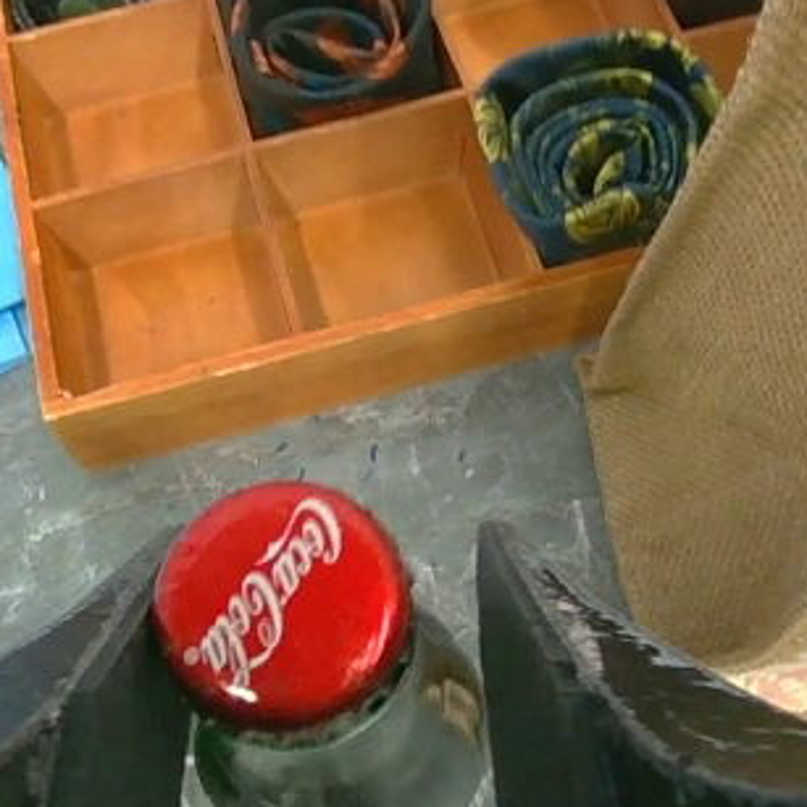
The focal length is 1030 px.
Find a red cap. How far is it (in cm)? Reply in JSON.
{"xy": [279, 587], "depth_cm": 11.8}
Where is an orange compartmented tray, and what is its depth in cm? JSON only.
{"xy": [227, 282], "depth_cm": 40.3}
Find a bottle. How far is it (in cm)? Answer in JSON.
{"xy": [340, 745], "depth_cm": 12.7}
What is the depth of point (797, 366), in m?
0.262
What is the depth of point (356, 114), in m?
0.374
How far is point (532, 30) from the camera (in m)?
0.446
